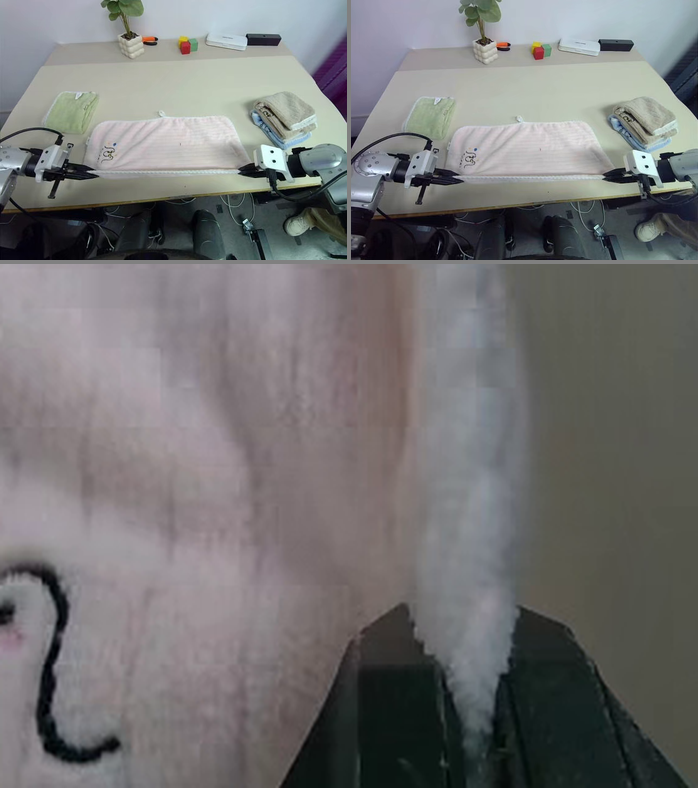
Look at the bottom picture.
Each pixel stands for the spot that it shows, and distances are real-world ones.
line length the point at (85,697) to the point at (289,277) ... 6cm
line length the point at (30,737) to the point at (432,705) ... 5cm
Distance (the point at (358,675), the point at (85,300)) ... 8cm
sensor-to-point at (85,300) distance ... 13cm
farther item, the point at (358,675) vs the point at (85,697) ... the point at (85,697)
